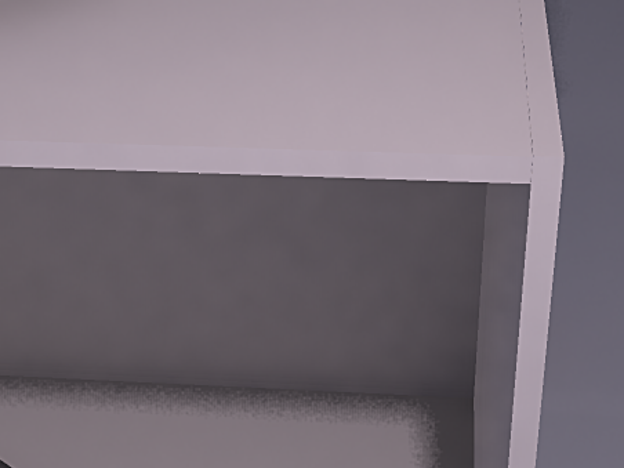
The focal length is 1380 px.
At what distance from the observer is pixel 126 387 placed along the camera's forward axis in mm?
785

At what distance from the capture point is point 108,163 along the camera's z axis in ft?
1.258

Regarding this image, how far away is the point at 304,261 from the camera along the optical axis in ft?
2.419

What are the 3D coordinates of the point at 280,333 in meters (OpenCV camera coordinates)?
(-0.017, 0.055, 0.762)

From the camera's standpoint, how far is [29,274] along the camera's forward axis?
0.758 metres

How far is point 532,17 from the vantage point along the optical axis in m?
0.455

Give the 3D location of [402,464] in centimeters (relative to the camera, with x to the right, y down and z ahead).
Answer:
(4.8, 12.1, 72.3)

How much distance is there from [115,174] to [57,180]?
0.032 metres

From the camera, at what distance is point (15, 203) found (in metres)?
0.736

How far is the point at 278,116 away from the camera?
1.292 feet

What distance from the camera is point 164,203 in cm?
72.7

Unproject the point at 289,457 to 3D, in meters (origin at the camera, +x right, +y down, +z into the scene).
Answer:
(-0.012, 0.119, 0.729)

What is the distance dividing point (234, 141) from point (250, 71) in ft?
0.157

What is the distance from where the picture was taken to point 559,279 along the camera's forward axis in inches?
35.19
